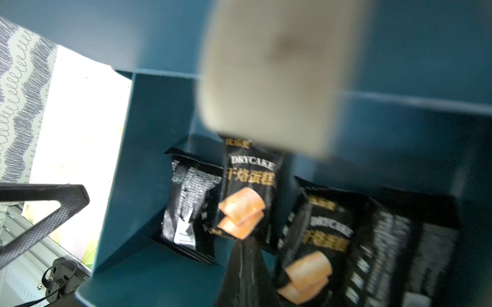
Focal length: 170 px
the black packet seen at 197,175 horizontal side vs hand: left
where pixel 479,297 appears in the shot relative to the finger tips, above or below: below
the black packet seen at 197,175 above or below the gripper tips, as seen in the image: above
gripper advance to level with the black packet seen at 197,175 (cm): 4.8
